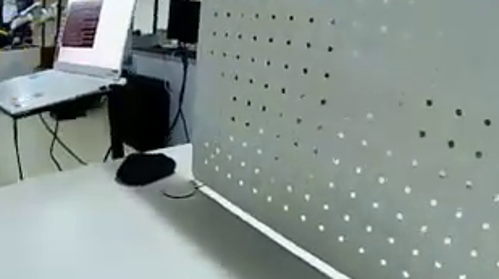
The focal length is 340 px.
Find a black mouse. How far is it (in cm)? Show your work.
Position in the image: (149, 168)
Opposite edges: (118, 169), (175, 169)
Size in the image = 175 − 118 = 57 px
Physical size ≈ 9.4 cm
Distance = focal length × physical size / size in the image = 340 × 9.4 / 57 = 56.1 cm
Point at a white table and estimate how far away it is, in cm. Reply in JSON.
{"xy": [54, 257], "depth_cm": 32.1}
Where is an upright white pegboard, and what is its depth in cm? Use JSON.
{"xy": [490, 129], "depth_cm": 20.7}
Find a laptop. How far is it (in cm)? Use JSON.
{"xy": [63, 65], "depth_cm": 79.1}
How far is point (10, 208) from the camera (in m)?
0.39
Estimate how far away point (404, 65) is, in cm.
25.1
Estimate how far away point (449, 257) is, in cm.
24.6
